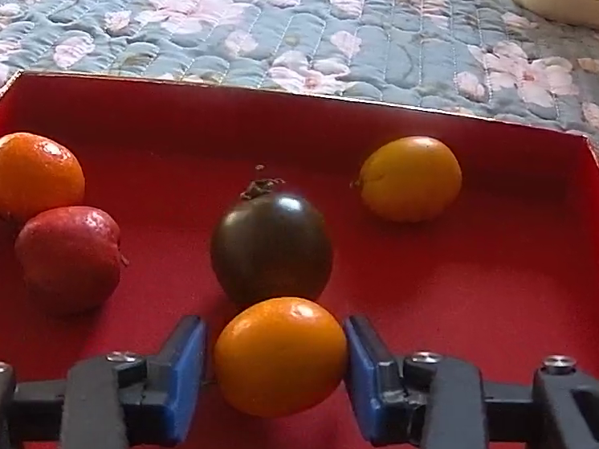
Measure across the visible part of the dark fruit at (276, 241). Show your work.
Actual size ≈ 3.3 cm
Opposite edges: (210, 249), (327, 235)
Size in the image = √((327 − 210)² + (249 − 235)²) = 118 px
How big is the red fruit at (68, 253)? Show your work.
Actual size ≈ 3.3 cm
Opposite edges: (61, 207), (78, 311)
Size in the image = √((78 − 61)² + (311 − 207)²) = 105 px
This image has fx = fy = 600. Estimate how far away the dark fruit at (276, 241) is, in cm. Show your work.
Depth = focal length × actual size ÷ size in the image = 600 × 3.3 ÷ 118 = 16.8 cm
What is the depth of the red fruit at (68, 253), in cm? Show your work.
Depth = focal length × actual size ÷ size in the image = 600 × 3.3 ÷ 105 = 18.9 cm
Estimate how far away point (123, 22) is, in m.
0.330
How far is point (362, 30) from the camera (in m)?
0.346
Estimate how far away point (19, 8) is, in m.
0.337
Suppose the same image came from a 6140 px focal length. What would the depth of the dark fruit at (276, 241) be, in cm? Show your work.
Depth = focal length × actual size ÷ size in the image = 6140 × 3.3 ÷ 118 = 171.7 cm
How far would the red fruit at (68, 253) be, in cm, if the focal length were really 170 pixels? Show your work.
Depth = focal length × actual size ÷ size in the image = 170 × 3.3 ÷ 105 = 5.3 cm
